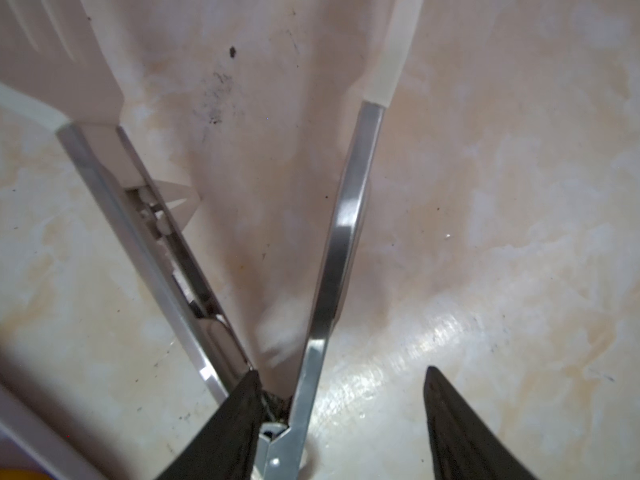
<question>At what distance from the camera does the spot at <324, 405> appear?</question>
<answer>129 mm</answer>
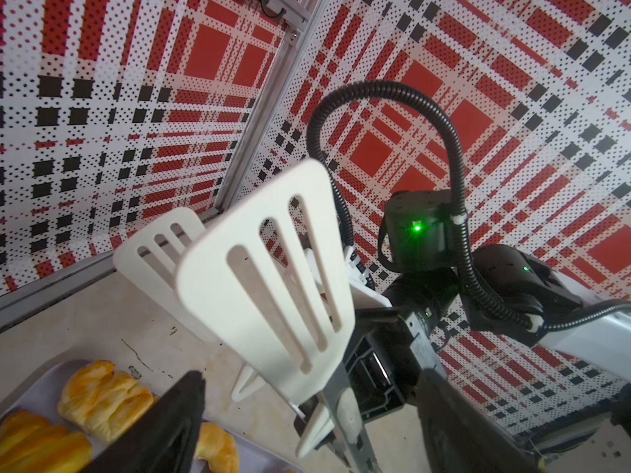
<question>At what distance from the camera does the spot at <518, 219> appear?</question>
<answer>548 mm</answer>
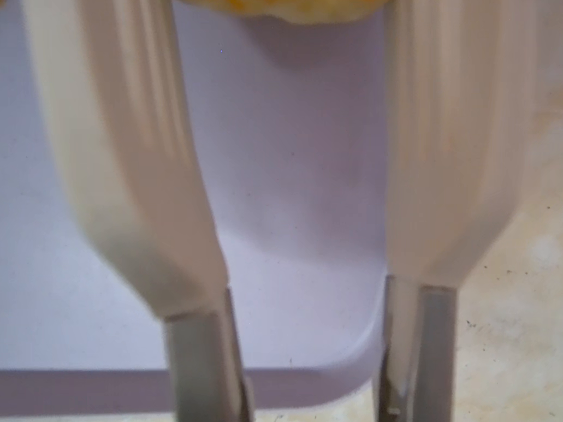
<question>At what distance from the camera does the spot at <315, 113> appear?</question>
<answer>109 mm</answer>
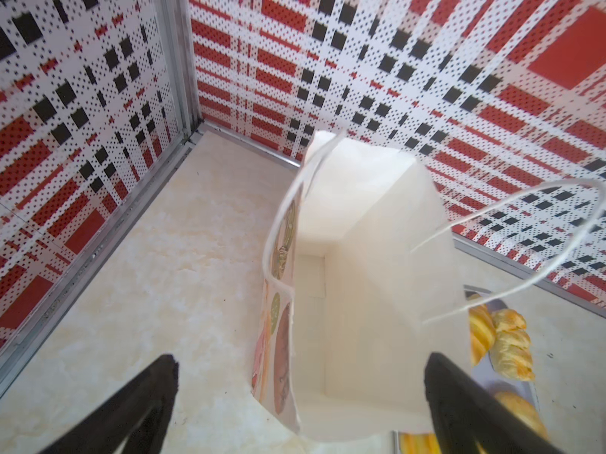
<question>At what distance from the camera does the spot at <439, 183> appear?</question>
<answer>539 mm</answer>
